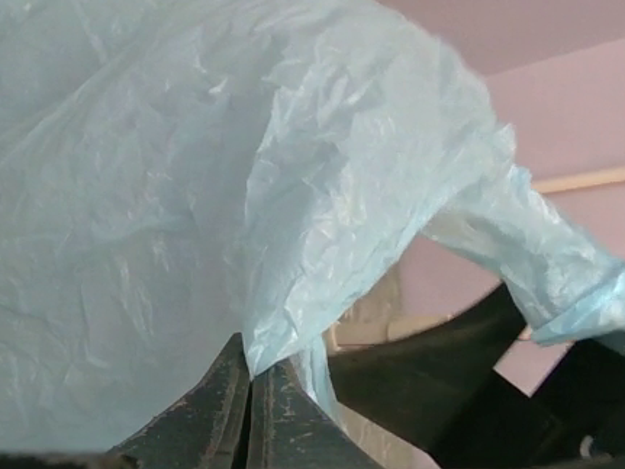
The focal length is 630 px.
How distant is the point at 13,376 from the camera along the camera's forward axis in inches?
8.61

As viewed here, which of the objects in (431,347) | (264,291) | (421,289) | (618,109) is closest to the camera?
(264,291)

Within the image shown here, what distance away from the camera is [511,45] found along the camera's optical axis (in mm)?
911

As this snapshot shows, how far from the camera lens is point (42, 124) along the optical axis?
227 mm

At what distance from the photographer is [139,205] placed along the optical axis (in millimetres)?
215

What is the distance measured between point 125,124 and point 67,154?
24mm

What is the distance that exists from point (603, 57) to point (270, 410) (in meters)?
0.994

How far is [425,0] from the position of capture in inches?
31.50

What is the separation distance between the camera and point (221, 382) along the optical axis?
0.107m

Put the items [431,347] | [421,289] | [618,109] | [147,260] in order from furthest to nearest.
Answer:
[421,289], [618,109], [431,347], [147,260]

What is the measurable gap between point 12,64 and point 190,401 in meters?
0.188

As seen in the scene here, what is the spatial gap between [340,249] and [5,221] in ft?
0.465

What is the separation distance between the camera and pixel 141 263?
0.214 m

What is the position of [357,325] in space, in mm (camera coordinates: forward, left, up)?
(665, -47, -98)

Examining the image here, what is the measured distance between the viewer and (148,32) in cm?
22.7

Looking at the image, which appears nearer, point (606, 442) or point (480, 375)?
point (606, 442)

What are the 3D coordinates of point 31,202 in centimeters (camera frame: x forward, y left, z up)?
(22.0, 10.1, 1.1)

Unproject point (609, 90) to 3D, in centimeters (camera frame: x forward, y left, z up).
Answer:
(93.4, -42.9, 20.6)

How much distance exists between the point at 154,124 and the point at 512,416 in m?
0.189

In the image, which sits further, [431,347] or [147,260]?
[431,347]

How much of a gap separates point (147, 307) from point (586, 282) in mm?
155

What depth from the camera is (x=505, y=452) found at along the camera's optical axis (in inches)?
10.24

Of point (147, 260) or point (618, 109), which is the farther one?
point (618, 109)
